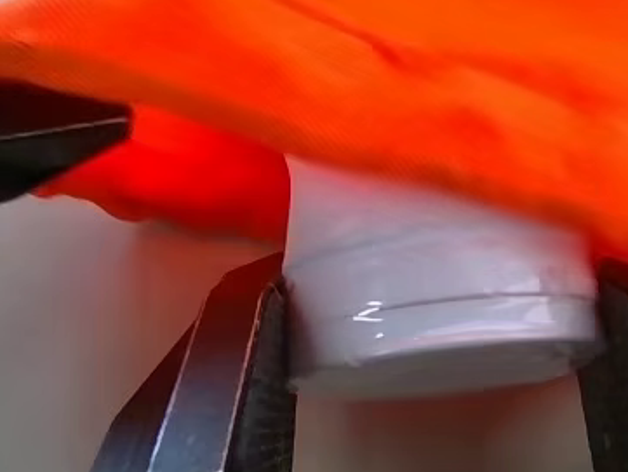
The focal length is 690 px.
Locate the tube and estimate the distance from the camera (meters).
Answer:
[439, 295], 0.074 meters

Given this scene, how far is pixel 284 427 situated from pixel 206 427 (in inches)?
0.65

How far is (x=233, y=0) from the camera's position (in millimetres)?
73

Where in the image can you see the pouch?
(477, 28)

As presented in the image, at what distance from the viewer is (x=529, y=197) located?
76mm

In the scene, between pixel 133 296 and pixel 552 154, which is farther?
pixel 133 296

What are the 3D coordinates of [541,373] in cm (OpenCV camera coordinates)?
(2.9, 1.7, 8.4)

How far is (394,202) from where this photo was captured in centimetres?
7.7

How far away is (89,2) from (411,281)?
0.148 feet

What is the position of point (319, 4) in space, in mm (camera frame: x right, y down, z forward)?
(1, -26, 76)

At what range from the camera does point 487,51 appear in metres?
0.080

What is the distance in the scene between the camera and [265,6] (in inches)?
2.90

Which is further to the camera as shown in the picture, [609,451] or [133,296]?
[133,296]

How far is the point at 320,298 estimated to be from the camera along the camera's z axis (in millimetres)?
77

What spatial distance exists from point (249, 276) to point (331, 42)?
0.028 metres

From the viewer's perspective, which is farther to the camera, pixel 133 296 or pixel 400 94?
pixel 133 296

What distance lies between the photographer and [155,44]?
0.073m

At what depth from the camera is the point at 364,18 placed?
0.077 metres

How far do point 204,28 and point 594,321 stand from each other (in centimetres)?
5.4
